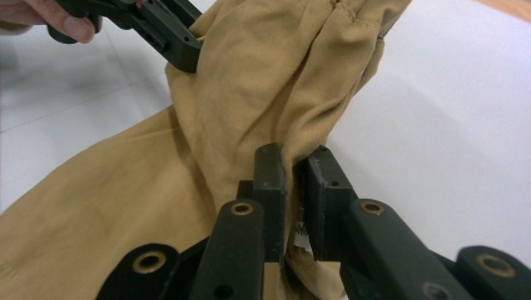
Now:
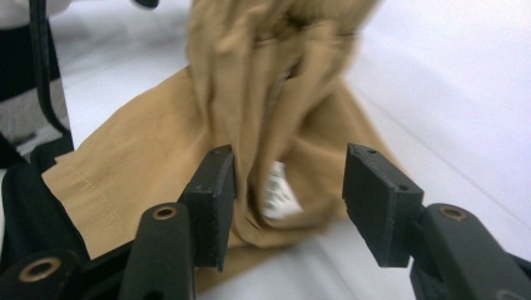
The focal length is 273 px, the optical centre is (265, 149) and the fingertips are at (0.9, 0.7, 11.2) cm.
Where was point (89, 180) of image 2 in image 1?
[9, 264]
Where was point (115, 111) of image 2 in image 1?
[55, 169]
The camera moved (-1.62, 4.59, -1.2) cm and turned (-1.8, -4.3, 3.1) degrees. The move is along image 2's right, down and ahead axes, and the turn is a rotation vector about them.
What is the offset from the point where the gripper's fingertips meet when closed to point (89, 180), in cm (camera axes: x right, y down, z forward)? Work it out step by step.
In image 1: (9, 264)
Lens distortion: small
With the camera's turn undone = (9, 264) rotated by (1.8, 4.3, -3.1) degrees = (54, 259)
Disparity in y = 259 − 180 = 79 px
Pixels from centre = 259 − 149 = 110 px
Depth = (focal length × move down − pixels from centre × move ahead) ÷ disparity = (273 × 4.59 − 110 × (-1.2)) ÷ 79 = (1253.07 − (-132)) ÷ 79 = 1385.07 ÷ 79 = 17.5 cm
Right of the camera = (x − centre x) × depth ÷ focal length = (89 − 265) × 17.5 ÷ 273 = -11.3 cm
Down from the camera = (y − centre y) × depth ÷ focal length = (180 − 149) × 17.5 ÷ 273 = 2.0 cm
Offset = (right, down, depth) − fingertips = (-11.3, 2.0, 17.5) − (0.9, 0.7, 11.2) = (-12.2, 1.3, 6.3) cm
Between the fingers? no
